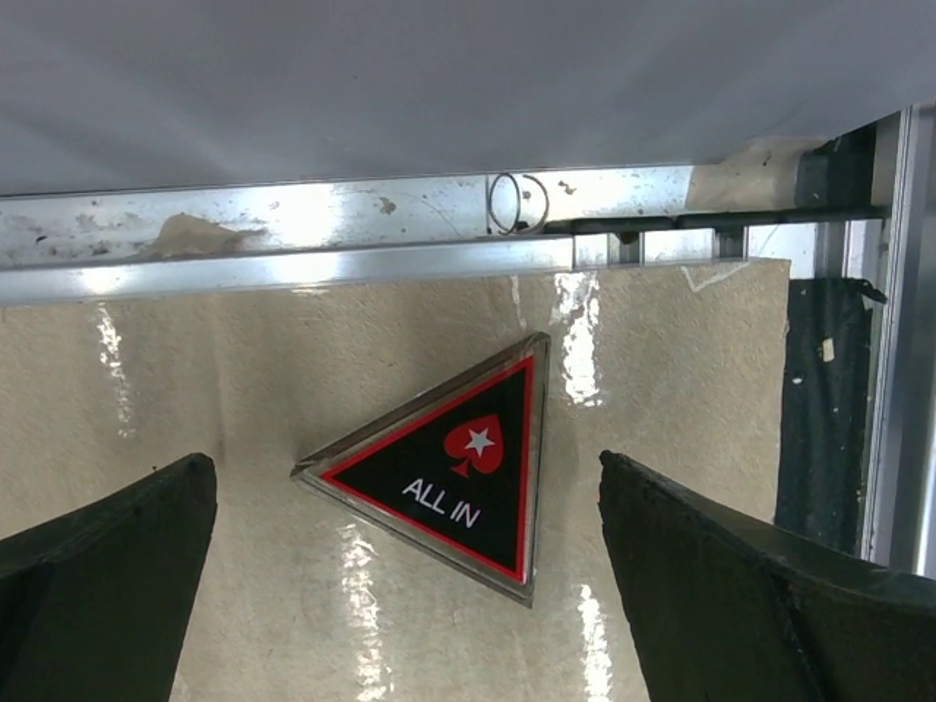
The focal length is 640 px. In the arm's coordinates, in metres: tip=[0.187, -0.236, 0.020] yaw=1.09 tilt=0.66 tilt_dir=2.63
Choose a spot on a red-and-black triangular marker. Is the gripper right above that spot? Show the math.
Red-and-black triangular marker: pixel (432, 471)
Where the gripper would land: (407, 465)
Error right in the image ≈ 0.006 m
Error up in the image ≈ -0.003 m
Image right, in the arm's axes = (cos(yaw), sin(yaw)) = (cos(1.09), sin(1.09)) = (0.462, 0.887)
Image up, in the arm's axes = (-sin(yaw), cos(yaw)) = (-0.887, 0.462)
Move = error right · image right + error up · image up = 0.006 · (0.462, 0.887) + (-0.003) · (-0.887, 0.462) = (0.005, 0.004) m
Goal = tip + move = (0.187, -0.236) + (0.005, 0.004) = (0.192, -0.232) m
Length of the move = √(0.005² + 0.004²) = 0.006 m
Lined up (within 0.02 m)? 0.006 < 0.02, so yes
